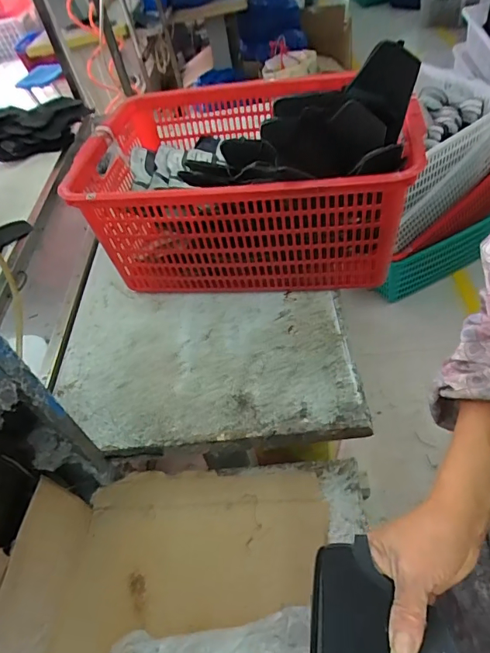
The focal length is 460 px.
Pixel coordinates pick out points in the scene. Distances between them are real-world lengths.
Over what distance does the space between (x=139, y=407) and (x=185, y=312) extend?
8.28 inches

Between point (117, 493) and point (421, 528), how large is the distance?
511 mm

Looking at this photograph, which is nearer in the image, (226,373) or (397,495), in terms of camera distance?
(226,373)

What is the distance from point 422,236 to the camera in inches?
59.67

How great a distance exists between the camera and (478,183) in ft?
4.966

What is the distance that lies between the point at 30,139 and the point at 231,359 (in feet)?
3.374

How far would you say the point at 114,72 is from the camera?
1460 mm

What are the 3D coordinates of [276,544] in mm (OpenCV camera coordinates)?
(43, 298, 624)

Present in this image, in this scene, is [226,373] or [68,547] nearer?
[68,547]

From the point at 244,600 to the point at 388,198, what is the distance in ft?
1.912

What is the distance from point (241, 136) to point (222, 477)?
2.364 ft

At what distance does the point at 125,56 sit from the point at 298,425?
2.444 meters

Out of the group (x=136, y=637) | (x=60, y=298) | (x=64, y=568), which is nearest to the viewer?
(x=136, y=637)

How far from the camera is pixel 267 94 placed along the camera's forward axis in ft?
3.122

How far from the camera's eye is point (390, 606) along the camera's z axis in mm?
314

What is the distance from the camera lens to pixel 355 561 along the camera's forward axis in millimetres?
329

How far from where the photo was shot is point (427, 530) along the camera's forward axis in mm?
318

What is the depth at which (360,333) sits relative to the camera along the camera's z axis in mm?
1543

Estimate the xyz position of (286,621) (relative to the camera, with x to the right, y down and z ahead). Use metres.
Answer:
(0.051, 0.361, 0.557)

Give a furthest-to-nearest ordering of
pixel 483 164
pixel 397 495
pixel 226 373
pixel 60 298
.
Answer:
pixel 483 164 > pixel 397 495 > pixel 60 298 > pixel 226 373

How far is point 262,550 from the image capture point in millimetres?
624

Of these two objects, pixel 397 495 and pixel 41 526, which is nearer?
pixel 41 526

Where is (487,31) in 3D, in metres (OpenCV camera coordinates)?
(0.997, -1.214, 1.876)
